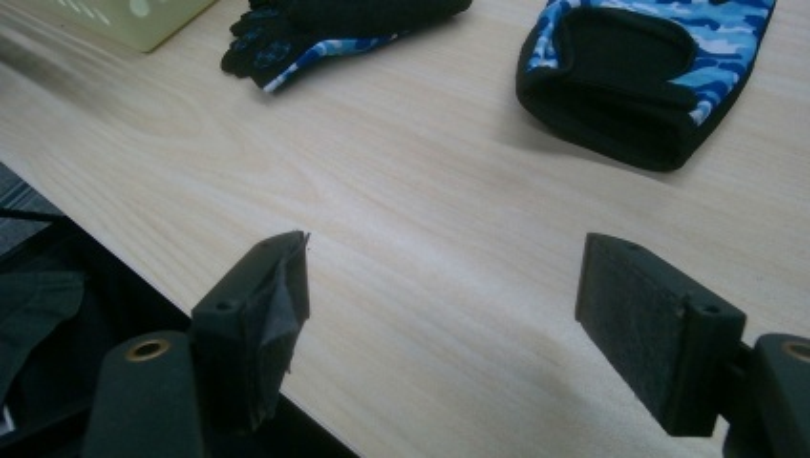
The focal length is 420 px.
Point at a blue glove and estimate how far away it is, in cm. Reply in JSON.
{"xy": [650, 65], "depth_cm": 16.2}
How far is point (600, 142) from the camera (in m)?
0.155
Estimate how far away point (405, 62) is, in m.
0.199
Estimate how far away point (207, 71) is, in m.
0.217
